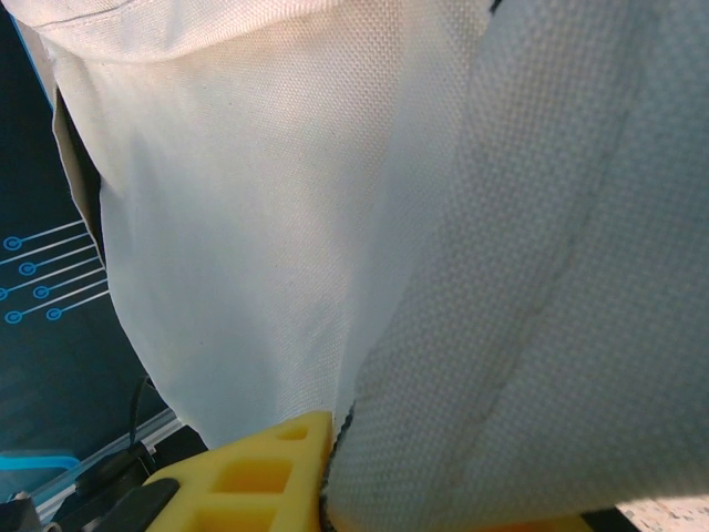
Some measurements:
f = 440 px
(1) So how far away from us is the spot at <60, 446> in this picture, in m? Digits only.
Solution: 0.647
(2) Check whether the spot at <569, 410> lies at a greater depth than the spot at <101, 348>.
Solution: no
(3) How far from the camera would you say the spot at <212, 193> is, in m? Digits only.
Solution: 0.163
